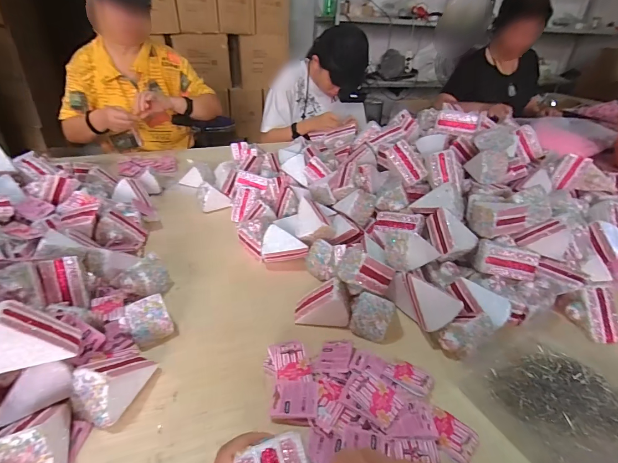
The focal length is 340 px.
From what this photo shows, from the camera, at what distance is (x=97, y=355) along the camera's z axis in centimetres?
46.3

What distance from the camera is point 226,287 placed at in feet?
1.981

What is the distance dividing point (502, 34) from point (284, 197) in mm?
1513

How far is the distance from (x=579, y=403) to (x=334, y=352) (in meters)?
0.322

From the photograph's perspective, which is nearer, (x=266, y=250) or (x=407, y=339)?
(x=407, y=339)

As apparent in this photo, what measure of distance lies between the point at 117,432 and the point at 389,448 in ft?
1.028

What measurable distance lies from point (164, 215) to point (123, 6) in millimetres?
744

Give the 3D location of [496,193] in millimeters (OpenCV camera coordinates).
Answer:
(387, -78, 701)

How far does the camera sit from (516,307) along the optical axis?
55.5 centimetres

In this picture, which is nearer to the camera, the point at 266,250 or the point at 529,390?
the point at 529,390

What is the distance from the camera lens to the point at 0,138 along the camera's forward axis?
7.077 ft

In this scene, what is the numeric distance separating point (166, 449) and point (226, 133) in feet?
6.330

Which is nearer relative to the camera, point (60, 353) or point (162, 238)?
point (60, 353)

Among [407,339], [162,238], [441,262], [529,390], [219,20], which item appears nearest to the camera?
[529,390]

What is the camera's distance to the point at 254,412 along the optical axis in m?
0.421

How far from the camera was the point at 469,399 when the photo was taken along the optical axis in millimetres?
446

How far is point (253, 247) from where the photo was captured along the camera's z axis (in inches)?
26.72

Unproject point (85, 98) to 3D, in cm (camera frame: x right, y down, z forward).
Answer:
(-77.2, -46.1, 117.3)

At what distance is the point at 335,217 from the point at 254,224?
164 millimetres

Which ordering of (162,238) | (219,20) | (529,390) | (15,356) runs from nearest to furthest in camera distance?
(15,356)
(529,390)
(162,238)
(219,20)

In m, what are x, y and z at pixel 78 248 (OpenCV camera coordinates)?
(-0.387, 0.028, 0.569)

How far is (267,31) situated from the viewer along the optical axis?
2.126 m

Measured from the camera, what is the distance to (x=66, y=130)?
117.7 cm
